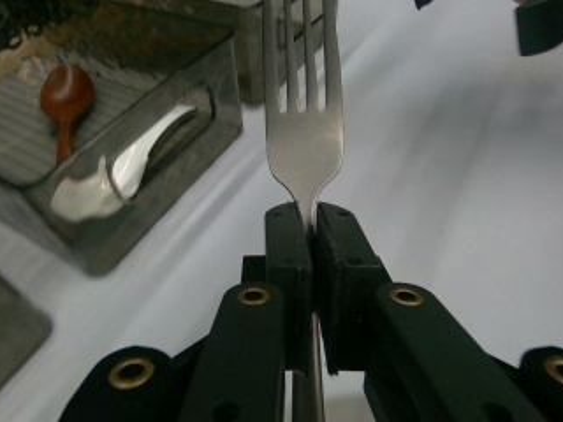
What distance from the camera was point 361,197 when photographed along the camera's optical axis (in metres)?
0.24

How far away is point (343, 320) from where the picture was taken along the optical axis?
7.6 centimetres

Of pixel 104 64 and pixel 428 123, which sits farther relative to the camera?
pixel 104 64

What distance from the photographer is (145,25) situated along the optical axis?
26.7 cm

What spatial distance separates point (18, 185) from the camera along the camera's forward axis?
0.15 meters

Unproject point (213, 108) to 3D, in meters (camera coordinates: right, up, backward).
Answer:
(-0.043, 0.065, -0.239)

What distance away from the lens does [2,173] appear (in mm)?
263

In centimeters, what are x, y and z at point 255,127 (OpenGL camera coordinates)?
(-1.9, 6.3, -28.9)

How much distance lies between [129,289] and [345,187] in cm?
14.5

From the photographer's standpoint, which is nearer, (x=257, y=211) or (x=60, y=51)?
(x=257, y=211)

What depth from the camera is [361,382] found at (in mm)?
176

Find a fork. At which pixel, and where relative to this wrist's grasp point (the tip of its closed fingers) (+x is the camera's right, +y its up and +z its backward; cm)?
(301, 132), offset (-0.1, 3.0, 0.2)

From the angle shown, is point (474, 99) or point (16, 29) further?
point (16, 29)

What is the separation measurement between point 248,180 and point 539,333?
181 mm

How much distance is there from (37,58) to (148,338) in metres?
0.32

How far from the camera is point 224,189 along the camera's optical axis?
0.822 feet

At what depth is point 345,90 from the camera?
319 mm

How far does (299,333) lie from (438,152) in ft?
0.75
